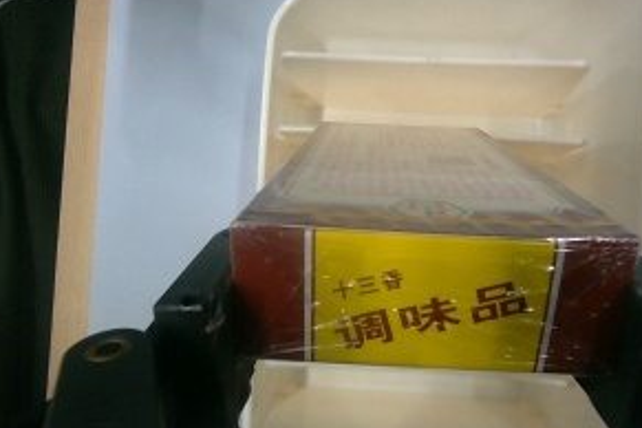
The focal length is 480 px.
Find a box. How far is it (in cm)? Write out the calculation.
Location: (422, 259)
Edges: (232, 237), (635, 257)
Apparent size = sqrt((635 - 232)^2 + (257 - 237)^2) = 403 px
Real size ≈ 5.9 cm
Depth = focal length * real size / apparent size = 480 * 5.9 / 403 = 7.0 cm
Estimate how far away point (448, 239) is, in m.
0.07
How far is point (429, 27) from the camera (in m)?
0.23
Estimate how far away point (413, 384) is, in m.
0.26
